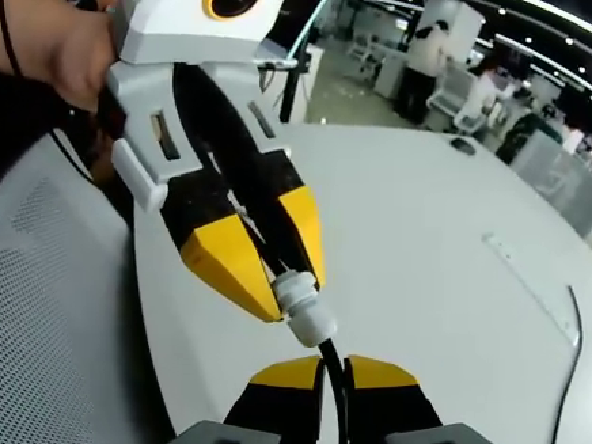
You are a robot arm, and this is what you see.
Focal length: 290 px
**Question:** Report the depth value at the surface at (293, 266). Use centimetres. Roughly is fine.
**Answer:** 13

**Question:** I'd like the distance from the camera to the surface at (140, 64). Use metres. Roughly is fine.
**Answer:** 0.10

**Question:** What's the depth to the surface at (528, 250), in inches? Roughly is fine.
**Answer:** 19

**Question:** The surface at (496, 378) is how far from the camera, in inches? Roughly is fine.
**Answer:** 10

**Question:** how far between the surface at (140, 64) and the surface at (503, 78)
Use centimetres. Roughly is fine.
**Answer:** 382

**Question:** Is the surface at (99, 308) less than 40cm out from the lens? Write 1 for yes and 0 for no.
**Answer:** 1

